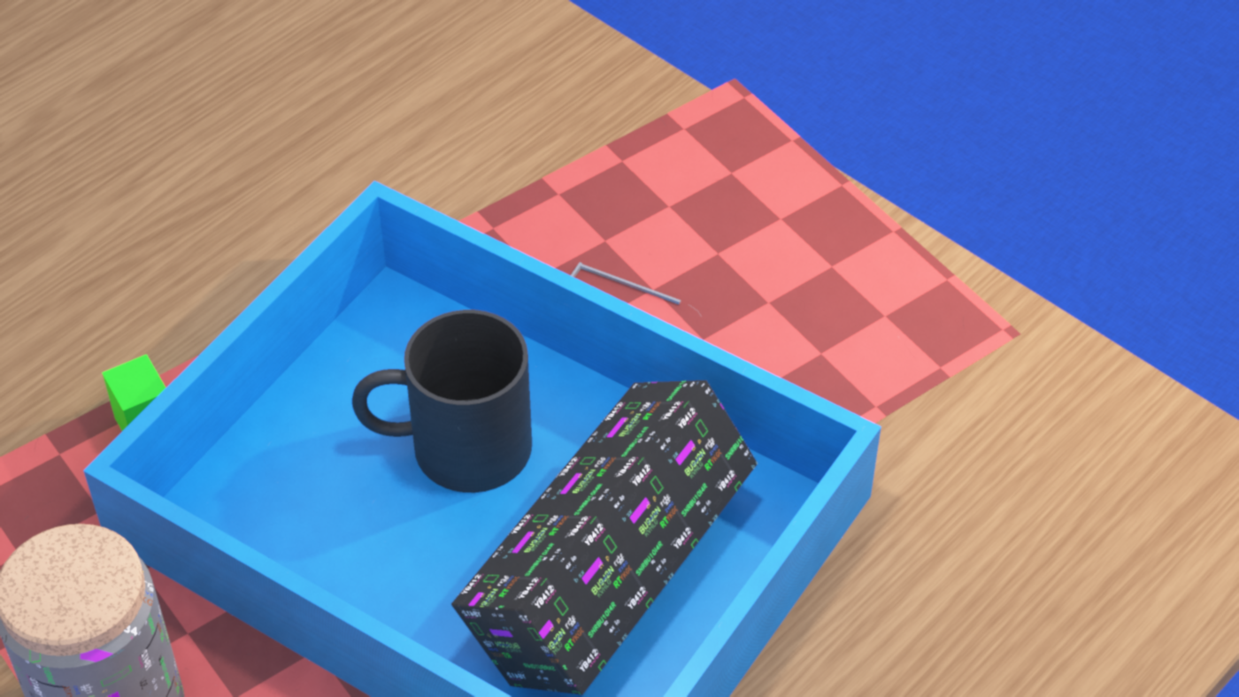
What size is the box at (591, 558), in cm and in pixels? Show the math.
Actual span: about 21.7 cm
Edge pixels: (499, 670), (720, 403)
Span in the image = sqrt((720 - 499)^2 + (670 - 403)^2) = 347 px
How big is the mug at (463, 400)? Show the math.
Actual span: about 11.4 cm
Edge pixels: (407, 344), (526, 463)
Span in the image = sqrt((526 - 407)^2 + (463 - 344)^2) = 168 px
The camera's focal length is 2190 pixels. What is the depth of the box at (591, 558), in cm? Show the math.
Depth = focal length * actual span / span in the image = 2190 * 21.7 / 347 = 137.0 cm
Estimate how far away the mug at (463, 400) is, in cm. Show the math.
Depth = focal length * actual span / span in the image = 2190 * 11.4 / 168 = 148.6 cm
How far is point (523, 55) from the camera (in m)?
1.717
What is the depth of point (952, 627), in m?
1.376
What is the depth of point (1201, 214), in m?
2.788
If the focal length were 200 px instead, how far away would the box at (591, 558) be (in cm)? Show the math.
Depth = focal length * actual span / span in the image = 200 * 21.7 / 347 = 12.5 cm
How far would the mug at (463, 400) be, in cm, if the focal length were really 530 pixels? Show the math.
Depth = focal length * actual span / span in the image = 530 * 11.4 / 168 = 36.0 cm
